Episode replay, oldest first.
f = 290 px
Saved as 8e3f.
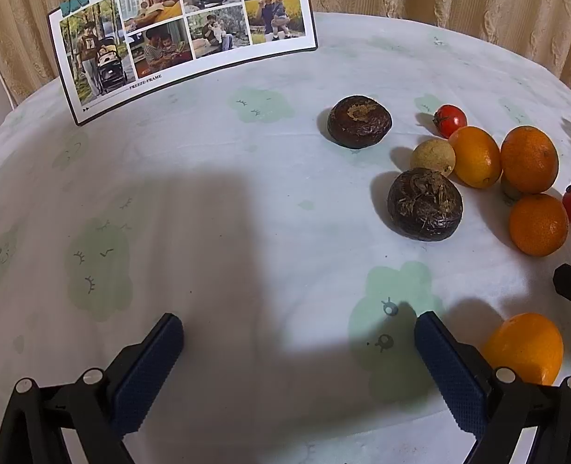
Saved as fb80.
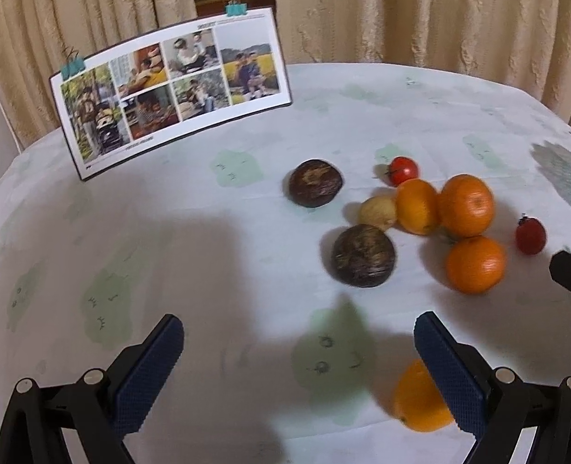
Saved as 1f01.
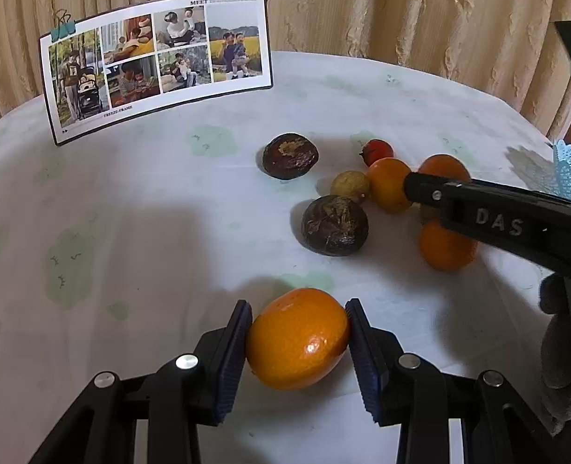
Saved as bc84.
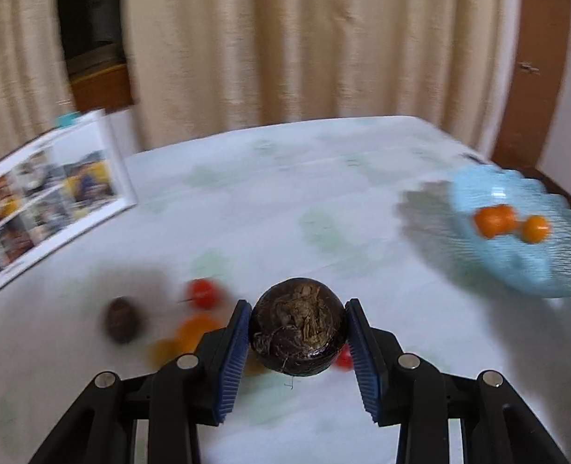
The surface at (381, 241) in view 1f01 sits 17.9 centimeters from the camera.
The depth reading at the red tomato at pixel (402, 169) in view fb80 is 21.6 centimeters.
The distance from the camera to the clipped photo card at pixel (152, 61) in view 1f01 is 26.5 centimeters.
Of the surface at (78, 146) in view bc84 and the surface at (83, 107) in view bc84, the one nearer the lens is the surface at (78, 146) in view bc84.
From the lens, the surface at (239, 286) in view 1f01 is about 15.3 centimeters away.
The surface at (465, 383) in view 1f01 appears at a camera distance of 6.4 centimeters.
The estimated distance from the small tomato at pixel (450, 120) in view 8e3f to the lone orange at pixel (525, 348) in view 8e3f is 16.5 centimeters.
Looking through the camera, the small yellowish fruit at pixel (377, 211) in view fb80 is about 18.2 centimeters away.
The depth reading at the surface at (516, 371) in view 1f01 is 11.6 centimeters.
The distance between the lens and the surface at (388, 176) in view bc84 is 37.9 centimeters.
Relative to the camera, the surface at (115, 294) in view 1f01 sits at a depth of 14.2 centimeters.
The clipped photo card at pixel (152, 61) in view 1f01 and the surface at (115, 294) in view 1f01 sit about 27.0 centimeters from each other.
